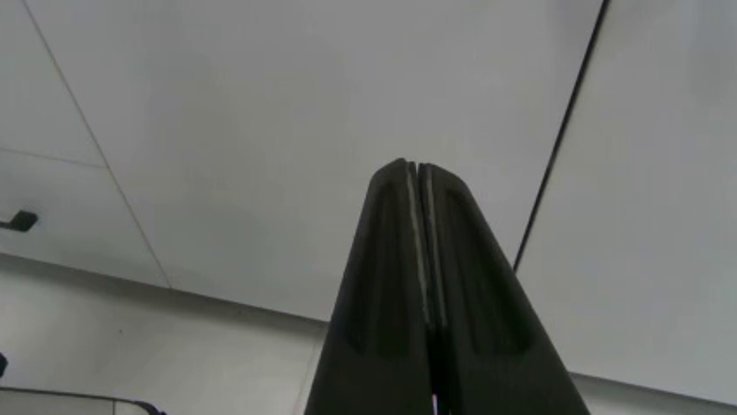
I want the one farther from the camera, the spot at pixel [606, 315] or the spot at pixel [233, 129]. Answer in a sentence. Checking the spot at pixel [606, 315] against the spot at pixel [233, 129], the farther from the camera turns out to be the spot at pixel [606, 315].
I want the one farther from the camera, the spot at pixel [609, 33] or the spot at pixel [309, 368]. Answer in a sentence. Checking the spot at pixel [609, 33] against the spot at pixel [309, 368], the farther from the camera turns out to be the spot at pixel [309, 368].
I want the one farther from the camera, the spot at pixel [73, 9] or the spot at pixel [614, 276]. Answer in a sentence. Checking the spot at pixel [73, 9] against the spot at pixel [614, 276], the farther from the camera turns out to be the spot at pixel [614, 276].
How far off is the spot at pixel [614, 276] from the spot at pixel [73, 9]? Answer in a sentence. The distance separating the spot at pixel [73, 9] and the spot at pixel [614, 276] is roughly 49.8 cm.
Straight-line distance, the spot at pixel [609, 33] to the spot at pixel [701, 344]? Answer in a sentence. Between the spot at pixel [609, 33] and the spot at pixel [701, 344], the distance is 39.5 cm.
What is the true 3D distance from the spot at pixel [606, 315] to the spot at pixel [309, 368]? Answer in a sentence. The actual distance between the spot at pixel [606, 315] and the spot at pixel [309, 368] is close to 36.8 cm.
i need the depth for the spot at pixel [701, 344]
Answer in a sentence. The distance between the lens and the spot at pixel [701, 344] is 58.2 cm.
